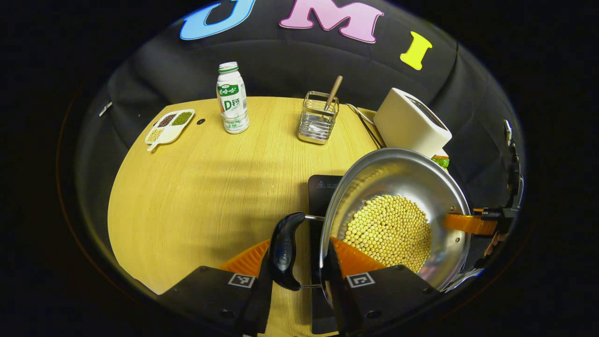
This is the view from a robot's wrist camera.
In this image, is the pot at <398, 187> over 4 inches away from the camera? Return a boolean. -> true
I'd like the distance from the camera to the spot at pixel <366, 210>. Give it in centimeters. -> Maybe 19.0 centimeters.
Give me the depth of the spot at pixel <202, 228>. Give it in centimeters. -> Somewhere near 19.9 centimeters.
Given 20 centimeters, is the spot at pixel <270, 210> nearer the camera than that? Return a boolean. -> false
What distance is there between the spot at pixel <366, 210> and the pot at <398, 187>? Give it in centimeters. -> About 7.8 centimeters apart.
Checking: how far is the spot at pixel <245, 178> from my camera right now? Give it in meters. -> 0.269 meters from the camera.
